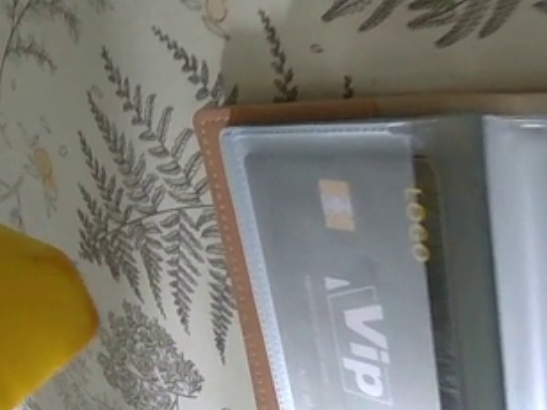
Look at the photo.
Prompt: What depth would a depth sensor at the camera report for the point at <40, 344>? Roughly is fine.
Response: I'd estimate 117mm.

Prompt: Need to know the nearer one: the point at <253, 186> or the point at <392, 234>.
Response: The point at <392, 234> is closer to the camera.

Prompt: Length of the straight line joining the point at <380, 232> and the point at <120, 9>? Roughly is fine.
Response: The distance is about 108mm.

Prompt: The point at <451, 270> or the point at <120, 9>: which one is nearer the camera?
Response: Pretty sure it's the point at <451, 270>.

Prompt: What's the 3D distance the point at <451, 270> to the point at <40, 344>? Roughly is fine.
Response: Best guess: 74mm.

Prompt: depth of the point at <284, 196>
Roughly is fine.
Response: Depth: 159mm.

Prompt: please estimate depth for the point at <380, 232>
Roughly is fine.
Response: The depth is 142mm.

